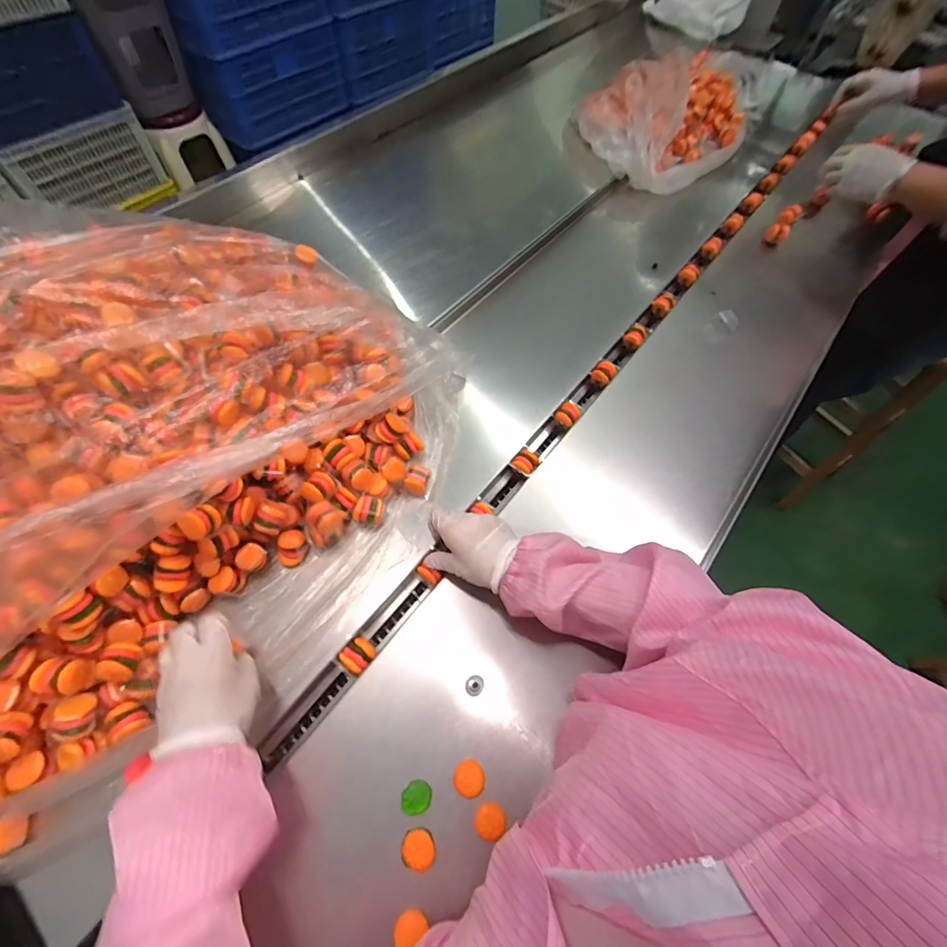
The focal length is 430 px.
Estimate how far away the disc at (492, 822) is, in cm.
38.4
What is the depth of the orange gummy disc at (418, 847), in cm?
36.8
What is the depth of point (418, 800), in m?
0.389
